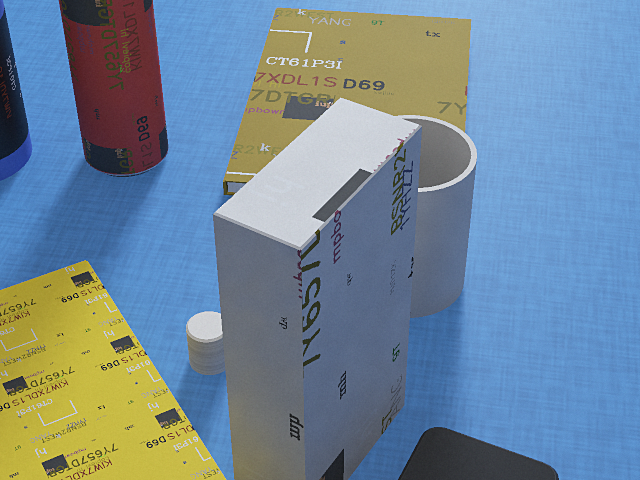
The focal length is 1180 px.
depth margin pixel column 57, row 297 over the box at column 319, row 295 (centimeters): 18
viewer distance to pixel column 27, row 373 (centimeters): 59
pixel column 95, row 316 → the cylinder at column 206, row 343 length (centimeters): 7
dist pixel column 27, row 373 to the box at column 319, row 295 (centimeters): 21
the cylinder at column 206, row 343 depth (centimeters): 59
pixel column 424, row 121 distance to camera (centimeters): 63
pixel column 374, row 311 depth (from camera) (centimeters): 51
